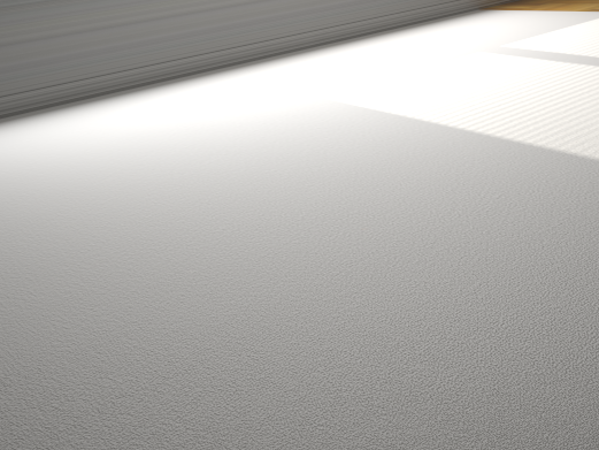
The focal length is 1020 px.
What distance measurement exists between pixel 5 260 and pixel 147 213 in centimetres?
44

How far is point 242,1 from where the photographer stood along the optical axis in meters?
5.36

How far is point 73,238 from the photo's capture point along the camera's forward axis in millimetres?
2739

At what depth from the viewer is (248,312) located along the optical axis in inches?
84.7

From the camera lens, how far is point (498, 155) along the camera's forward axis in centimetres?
315

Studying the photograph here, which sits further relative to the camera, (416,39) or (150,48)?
(416,39)

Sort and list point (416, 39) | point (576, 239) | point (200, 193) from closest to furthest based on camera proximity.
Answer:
1. point (576, 239)
2. point (200, 193)
3. point (416, 39)

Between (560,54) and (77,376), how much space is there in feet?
11.6

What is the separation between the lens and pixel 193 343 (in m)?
2.03

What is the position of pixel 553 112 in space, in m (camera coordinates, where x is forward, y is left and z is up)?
(3.67, -0.93, 0.41)

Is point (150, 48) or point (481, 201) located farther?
point (150, 48)

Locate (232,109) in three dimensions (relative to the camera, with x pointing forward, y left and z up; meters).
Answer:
(4.23, 0.28, 0.48)

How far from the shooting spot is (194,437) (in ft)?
5.54

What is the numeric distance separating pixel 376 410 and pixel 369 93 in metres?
2.74

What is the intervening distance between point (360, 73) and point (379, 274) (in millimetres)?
2685

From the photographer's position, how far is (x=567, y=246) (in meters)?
2.34

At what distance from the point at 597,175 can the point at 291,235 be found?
0.91 metres

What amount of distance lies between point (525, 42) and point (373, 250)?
325 centimetres

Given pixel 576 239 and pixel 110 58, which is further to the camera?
pixel 110 58

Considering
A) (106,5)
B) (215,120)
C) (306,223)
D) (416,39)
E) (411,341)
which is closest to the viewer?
(411,341)

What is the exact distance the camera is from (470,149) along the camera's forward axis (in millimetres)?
3265

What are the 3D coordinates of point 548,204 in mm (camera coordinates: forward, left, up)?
(2650, -651, 53)

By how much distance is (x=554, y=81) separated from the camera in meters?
4.23
